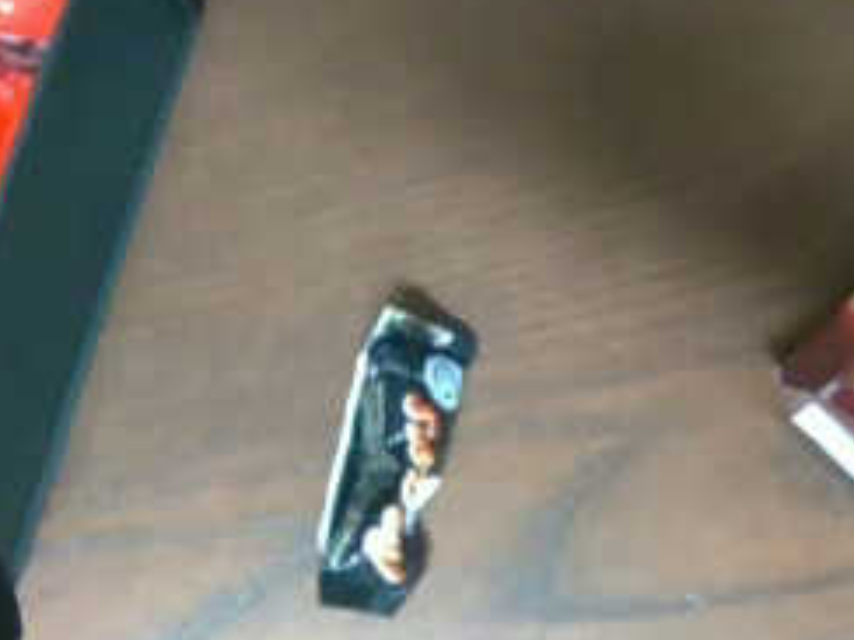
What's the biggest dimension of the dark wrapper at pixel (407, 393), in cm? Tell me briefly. It's 8.3 centimetres long.
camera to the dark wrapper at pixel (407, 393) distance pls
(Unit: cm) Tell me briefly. The camera is 31.6 centimetres from the dark wrapper at pixel (407, 393).
